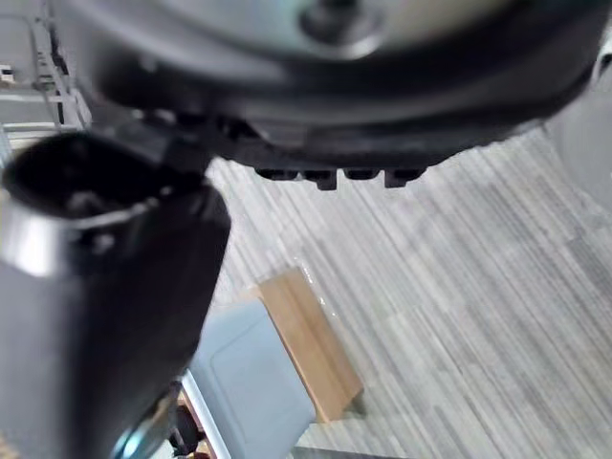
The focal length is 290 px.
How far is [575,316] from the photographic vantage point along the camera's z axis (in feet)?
2.19

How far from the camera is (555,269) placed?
0.68 meters

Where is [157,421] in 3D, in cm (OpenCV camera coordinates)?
(-3.7, 4.4, 6.9)

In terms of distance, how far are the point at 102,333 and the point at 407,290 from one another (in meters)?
0.93

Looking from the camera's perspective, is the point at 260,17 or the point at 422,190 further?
the point at 422,190

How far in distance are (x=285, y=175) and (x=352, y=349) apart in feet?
3.49

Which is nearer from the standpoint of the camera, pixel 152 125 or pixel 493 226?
pixel 152 125

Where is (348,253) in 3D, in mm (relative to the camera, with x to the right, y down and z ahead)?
(128, 67, 1012)

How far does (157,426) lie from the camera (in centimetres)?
7.0

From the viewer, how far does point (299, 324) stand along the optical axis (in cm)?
104.2

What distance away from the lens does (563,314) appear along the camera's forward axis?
682 millimetres

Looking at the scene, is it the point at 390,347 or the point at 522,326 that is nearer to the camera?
the point at 522,326

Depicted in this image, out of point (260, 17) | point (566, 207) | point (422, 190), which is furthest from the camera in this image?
point (422, 190)

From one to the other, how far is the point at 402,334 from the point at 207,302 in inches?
38.16

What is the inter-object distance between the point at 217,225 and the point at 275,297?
991 millimetres

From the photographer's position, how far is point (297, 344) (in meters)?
1.00

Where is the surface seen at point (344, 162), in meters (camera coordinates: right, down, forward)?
(0.008, -0.017, 0.069)

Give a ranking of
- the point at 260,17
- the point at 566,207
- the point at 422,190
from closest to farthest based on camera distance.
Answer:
the point at 260,17 → the point at 566,207 → the point at 422,190

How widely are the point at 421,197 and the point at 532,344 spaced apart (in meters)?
0.47

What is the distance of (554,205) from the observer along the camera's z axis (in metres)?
0.66

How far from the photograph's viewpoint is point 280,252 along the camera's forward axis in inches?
47.53

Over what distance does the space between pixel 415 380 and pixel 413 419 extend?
13.9cm

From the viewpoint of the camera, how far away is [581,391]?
68.1cm
